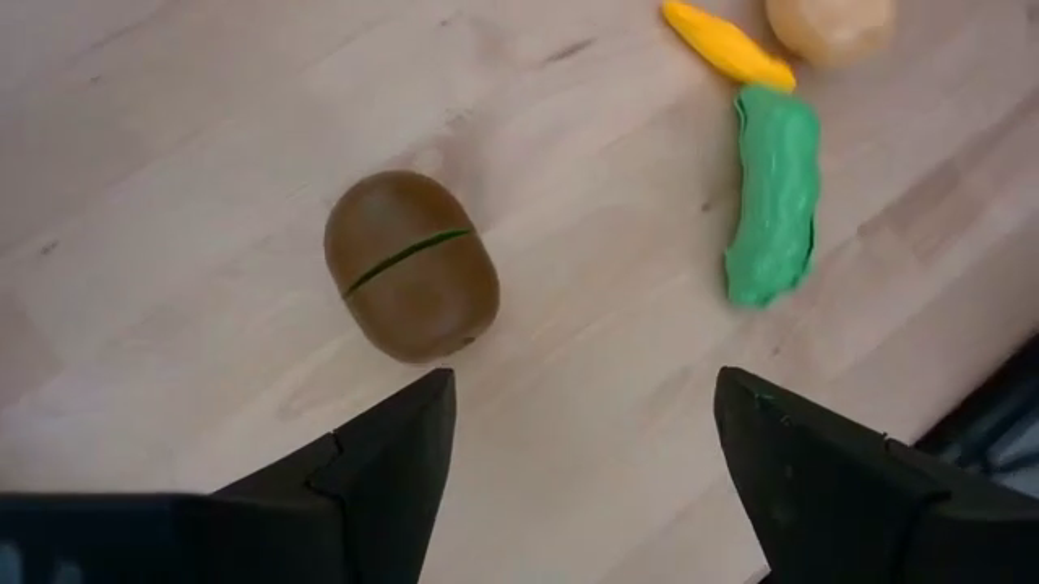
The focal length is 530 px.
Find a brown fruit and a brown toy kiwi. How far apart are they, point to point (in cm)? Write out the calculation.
Brown fruit: at (835, 31), depth: about 20.9 cm
Brown toy kiwi: at (406, 252), depth: about 16.0 cm
Offset across the image: about 18.6 cm
Depth offset = 20.9 - 16.0 = 4.9 cm
Distance = sqrt(offset across the image^2 + depth offset^2) = sqrt(18.6^2 + 4.9^2) = 19.2 cm
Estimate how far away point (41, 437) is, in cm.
18.5
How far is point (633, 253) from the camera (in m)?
0.22
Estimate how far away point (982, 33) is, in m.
0.25
